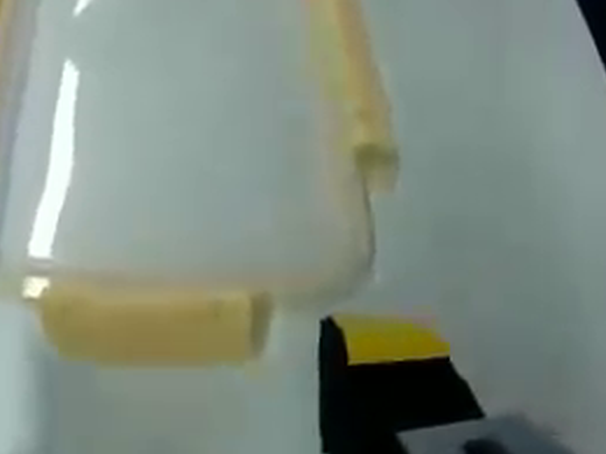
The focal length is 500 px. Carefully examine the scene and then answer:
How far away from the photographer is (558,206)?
18.5cm

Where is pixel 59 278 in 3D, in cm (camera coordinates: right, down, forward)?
(-7.4, 1.9, 14.1)

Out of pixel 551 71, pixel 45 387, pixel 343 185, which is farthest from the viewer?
pixel 551 71

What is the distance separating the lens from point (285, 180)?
0.537 ft

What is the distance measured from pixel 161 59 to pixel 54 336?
0.11 meters

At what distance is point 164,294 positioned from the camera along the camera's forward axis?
5.63 inches

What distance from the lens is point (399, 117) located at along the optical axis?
0.599 ft

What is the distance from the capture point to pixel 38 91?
156 millimetres

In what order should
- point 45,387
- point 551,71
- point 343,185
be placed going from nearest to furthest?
point 45,387, point 343,185, point 551,71

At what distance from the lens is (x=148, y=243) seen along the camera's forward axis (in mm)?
150

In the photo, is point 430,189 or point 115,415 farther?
point 430,189

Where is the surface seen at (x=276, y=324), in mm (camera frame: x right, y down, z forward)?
(-7, 31, 154)

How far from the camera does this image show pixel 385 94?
0.604ft

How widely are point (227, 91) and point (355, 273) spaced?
78 mm

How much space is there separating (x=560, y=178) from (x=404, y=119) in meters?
0.08

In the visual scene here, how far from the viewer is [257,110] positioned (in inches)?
6.66

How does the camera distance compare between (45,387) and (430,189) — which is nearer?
(45,387)

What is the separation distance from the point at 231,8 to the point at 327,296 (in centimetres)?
11.6

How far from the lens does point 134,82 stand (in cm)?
16.4

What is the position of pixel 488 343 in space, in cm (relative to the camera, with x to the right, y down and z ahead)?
(6.8, 4.4, 16.5)

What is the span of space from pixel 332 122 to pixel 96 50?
0.09m

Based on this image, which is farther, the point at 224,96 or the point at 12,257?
the point at 224,96

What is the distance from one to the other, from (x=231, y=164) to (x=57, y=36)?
0.288 ft
